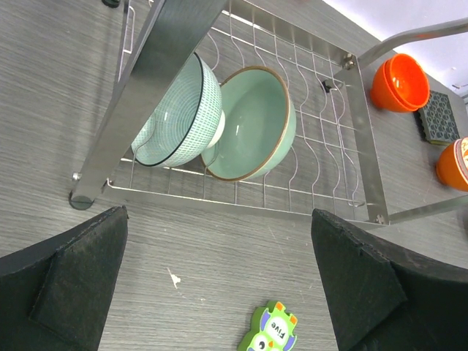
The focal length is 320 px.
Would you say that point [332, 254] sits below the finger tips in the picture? yes
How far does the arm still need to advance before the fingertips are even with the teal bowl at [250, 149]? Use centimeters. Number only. 14.5
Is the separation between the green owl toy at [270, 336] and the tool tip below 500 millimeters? yes
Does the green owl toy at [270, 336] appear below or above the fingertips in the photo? below
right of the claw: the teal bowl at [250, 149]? yes
